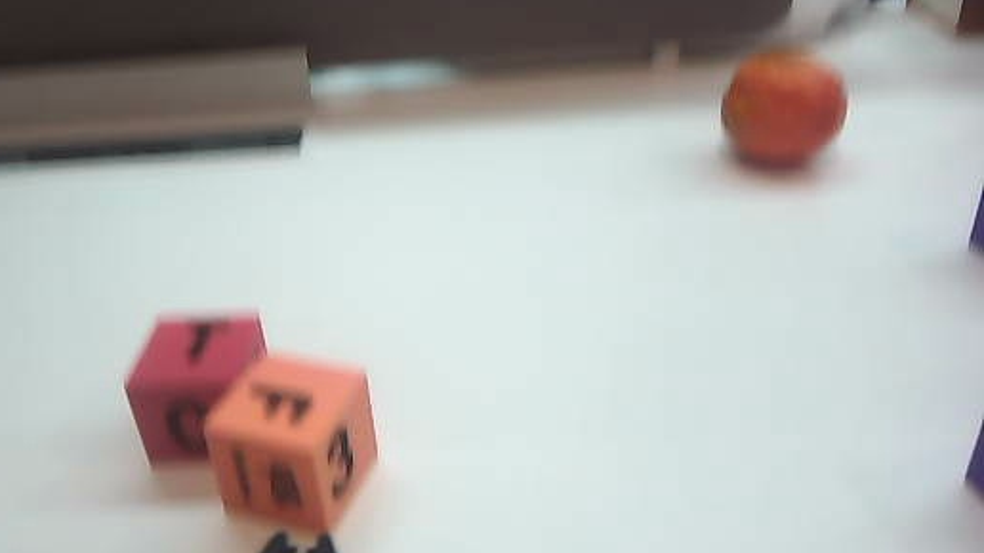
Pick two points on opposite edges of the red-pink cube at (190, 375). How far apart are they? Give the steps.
True size ≈ 7.2 cm
Edge pixels: (147, 455), (224, 314)
Size in the image = sqrt((224 - 147)^2 + (455 - 314)^2) = 161 px
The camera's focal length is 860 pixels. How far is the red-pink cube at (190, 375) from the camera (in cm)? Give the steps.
Distance from the camera = focal length * true size / size in the image = 860 * 7.2 / 161 = 38.5 cm
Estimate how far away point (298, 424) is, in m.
0.34
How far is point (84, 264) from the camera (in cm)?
57.5
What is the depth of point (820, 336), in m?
0.43
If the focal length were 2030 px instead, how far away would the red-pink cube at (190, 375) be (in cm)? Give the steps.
Distance from the camera = focal length * true size / size in the image = 2030 * 7.2 / 161 = 90.8 cm
